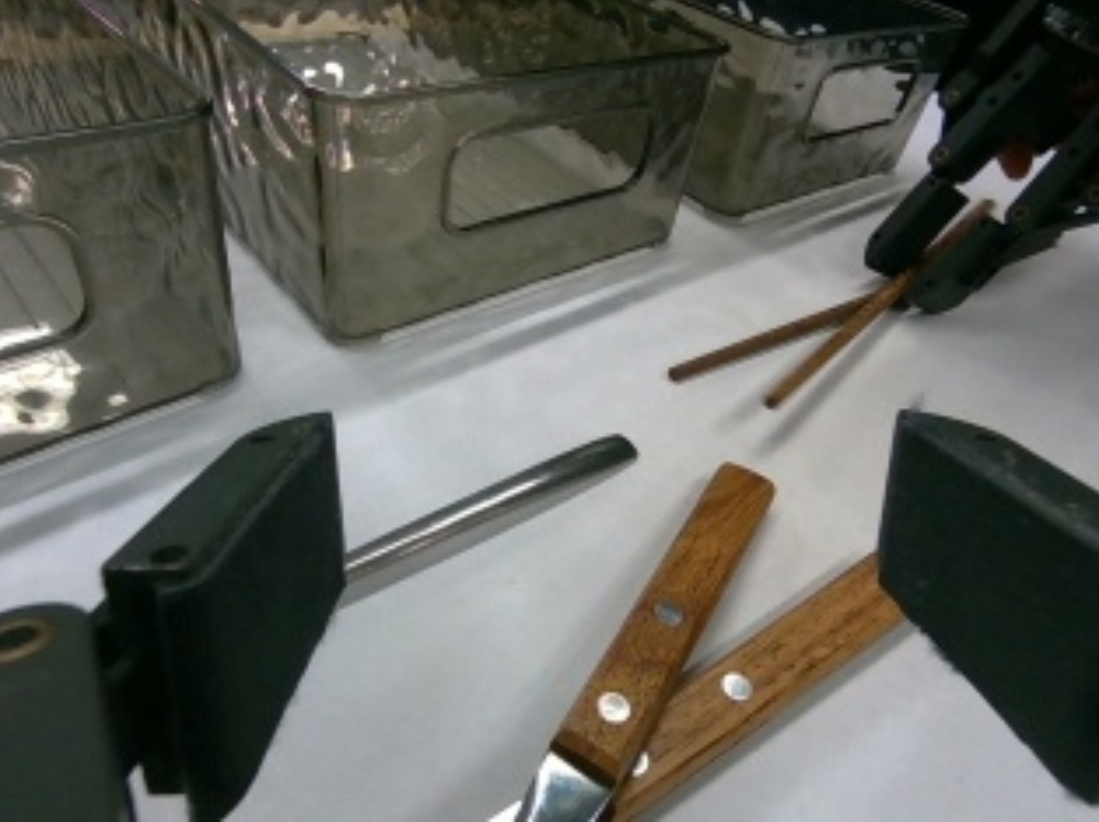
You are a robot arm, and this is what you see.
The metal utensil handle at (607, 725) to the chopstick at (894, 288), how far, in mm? 228 millimeters
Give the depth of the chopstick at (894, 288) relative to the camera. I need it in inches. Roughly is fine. Depth: 12 inches.
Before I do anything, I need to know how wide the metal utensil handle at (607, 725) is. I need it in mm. Roughly 14 millimeters.
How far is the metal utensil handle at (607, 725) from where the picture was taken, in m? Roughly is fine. Its depth is about 0.13 meters.
